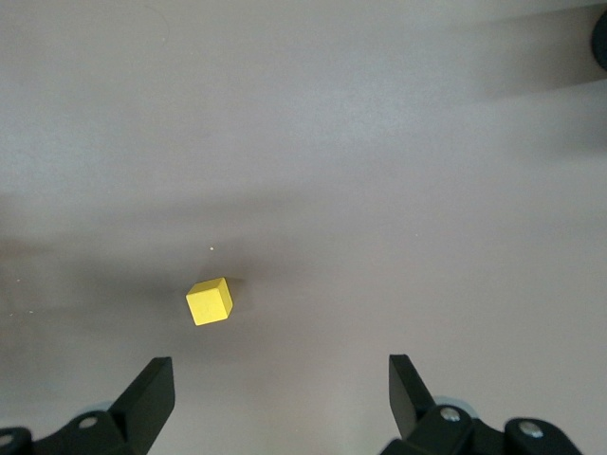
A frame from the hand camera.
- How long would a straight line from the block at (209, 300) to pixel (392, 237) be? Tell me briefly.
- Estimated: 0.282 metres.
- Tell me the distance between the camera and the block at (209, 300). Tell me briefly.
- The block at (209, 300) sits about 0.518 metres away.
- Report the depth value at pixel (273, 401). Tell me briefly.
- 0.610 metres from the camera.
- How far apart, point to point, are pixel (269, 146) and pixel (338, 128)? Tell me briefly.
- About 0.100 metres apart.
- please estimate depth for pixel (392, 237)
Tell me briefly.
- It's roughly 0.550 metres from the lens.
- How far into the scene is pixel (546, 163), counting from the camera? Tell me briefly.
- Close to 0.526 metres.
- Give me the range from the camera to pixel (338, 128). Tell me briefly.
- The depth is 0.518 metres.
- What depth would a depth sensor at the camera report for pixel (269, 146)? Tell me briefly.
- Depth: 0.524 metres.
